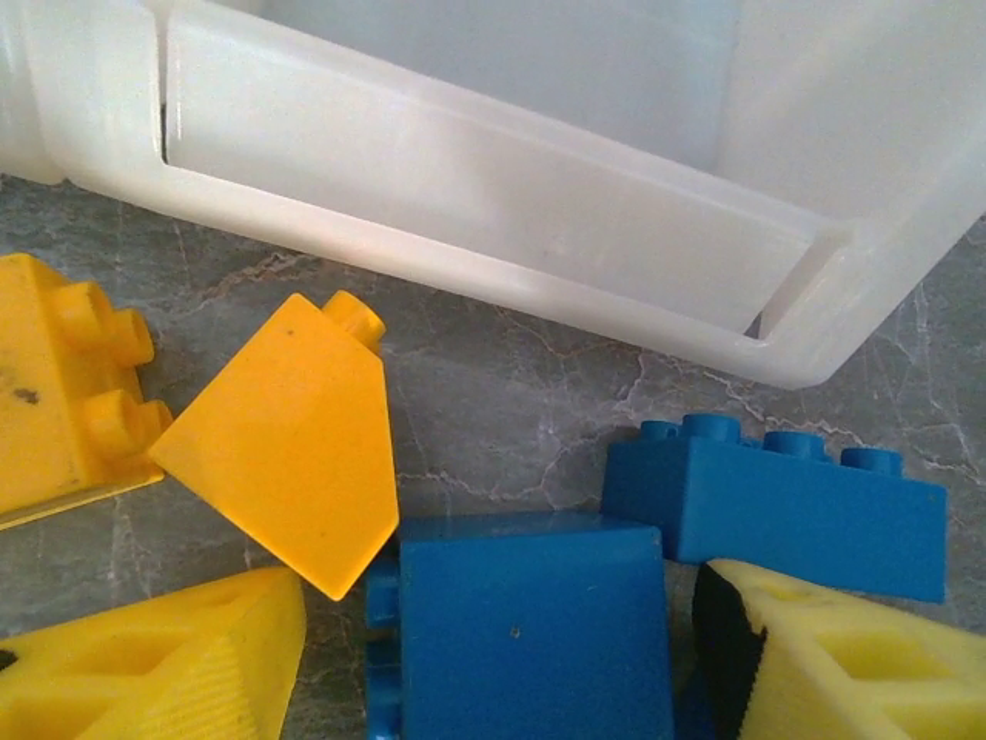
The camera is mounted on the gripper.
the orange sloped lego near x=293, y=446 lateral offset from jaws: Left 3 centimetres.
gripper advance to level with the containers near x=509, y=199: 2 centimetres.
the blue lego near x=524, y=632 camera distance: 8 centimetres.
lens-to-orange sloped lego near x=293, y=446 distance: 8 centimetres.
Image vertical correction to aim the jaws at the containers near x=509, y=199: Up.
